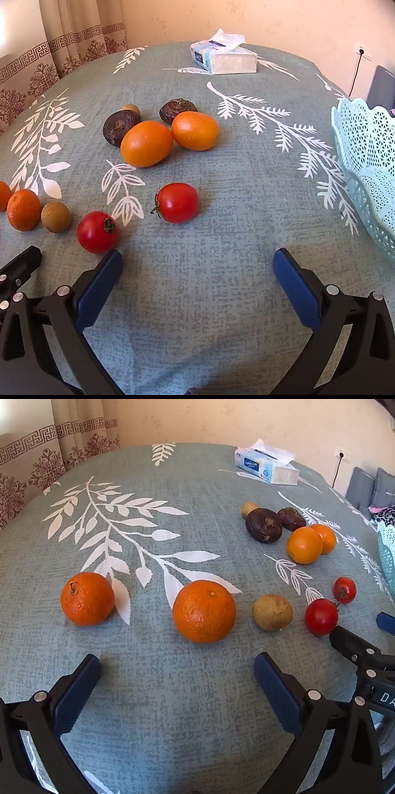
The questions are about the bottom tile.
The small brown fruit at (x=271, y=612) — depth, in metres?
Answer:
0.110 meters.
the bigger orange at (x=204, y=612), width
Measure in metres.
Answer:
0.038 meters.
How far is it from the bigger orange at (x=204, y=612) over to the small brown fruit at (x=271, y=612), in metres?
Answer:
0.047 meters.
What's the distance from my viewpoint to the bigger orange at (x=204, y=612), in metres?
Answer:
0.101 meters.
